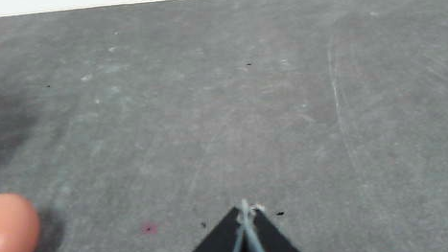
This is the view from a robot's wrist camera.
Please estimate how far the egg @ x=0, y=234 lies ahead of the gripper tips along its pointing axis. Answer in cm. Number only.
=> 9.8
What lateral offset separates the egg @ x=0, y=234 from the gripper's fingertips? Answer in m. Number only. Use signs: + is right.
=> -0.144
